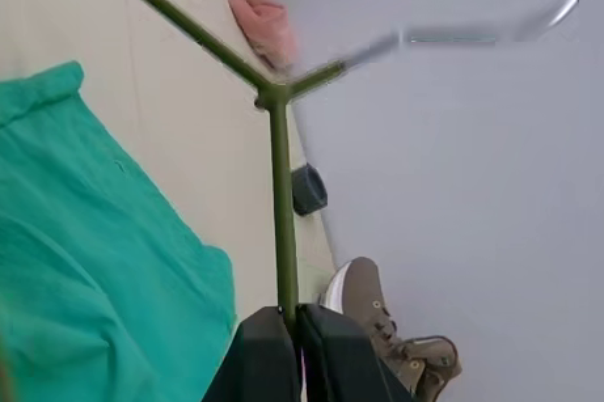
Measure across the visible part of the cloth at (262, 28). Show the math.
Actual size ~ 7.5 cm
Endpoints: (246, 38), (287, 14)
Size in the image = sqrt((287 - 246)**2 + (38 - 14)**2) = 48 px
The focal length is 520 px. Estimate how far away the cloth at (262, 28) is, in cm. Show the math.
Distance from the camera = focal length * actual size / size in the image = 520 * 7.5 / 48 = 81.2 cm
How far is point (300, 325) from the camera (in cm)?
9.2
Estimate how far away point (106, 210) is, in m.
0.348
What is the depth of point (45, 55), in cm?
37.8
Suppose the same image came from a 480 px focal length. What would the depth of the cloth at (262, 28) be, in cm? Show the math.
Distance from the camera = focal length * actual size / size in the image = 480 * 7.5 / 48 = 75.0 cm
